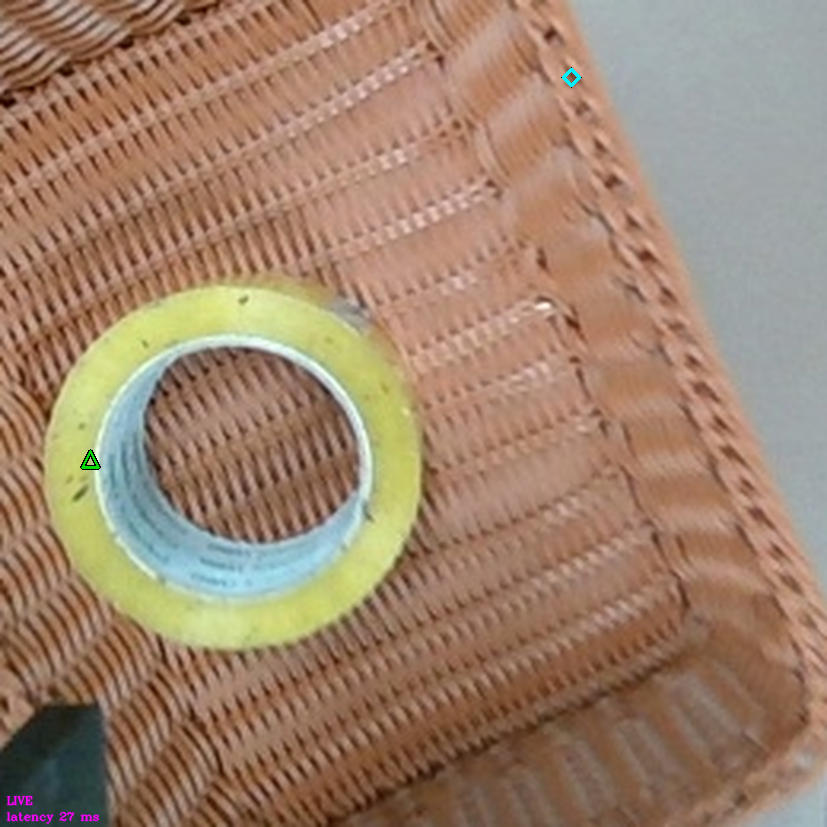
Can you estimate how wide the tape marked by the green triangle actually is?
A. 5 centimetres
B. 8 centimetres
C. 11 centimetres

C

